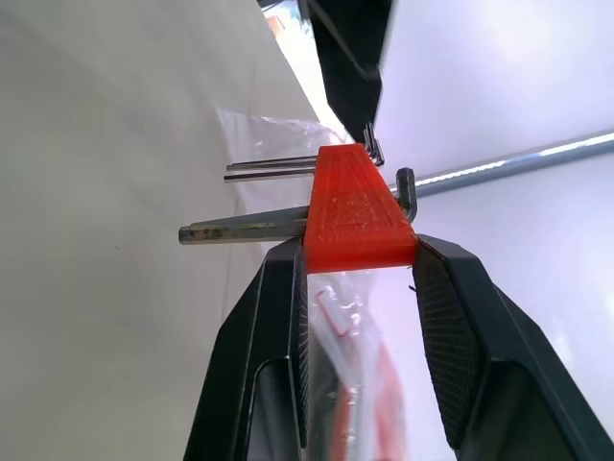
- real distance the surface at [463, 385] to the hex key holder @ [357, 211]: 5.0 cm
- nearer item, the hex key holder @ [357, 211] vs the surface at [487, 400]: The surface at [487, 400]
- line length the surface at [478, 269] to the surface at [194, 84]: 34.2 cm
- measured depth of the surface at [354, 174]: 11.5 cm
